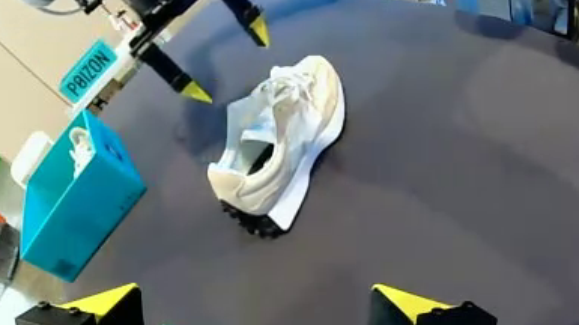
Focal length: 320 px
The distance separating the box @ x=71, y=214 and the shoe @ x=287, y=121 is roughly 47 centimeters.
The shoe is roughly 14 centimeters across.
